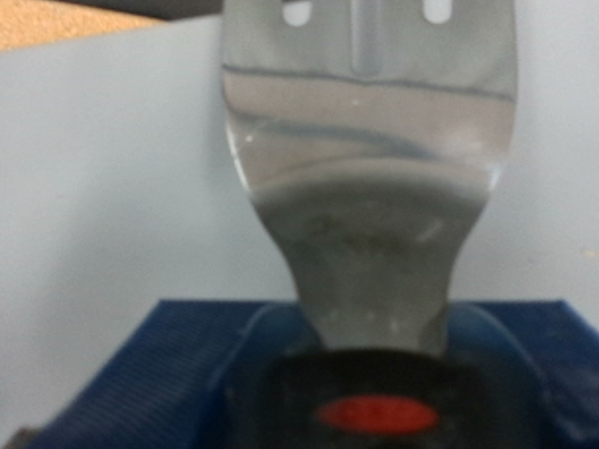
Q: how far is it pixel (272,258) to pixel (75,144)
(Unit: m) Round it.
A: 0.06
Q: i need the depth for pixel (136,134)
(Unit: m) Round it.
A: 0.15
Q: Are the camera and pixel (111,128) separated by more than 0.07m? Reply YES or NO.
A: YES
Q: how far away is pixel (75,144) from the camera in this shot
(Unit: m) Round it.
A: 0.15
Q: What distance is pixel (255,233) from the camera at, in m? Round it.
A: 0.14
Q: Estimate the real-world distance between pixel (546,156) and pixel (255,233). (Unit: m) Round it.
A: 0.07
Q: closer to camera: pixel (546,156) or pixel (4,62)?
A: pixel (546,156)
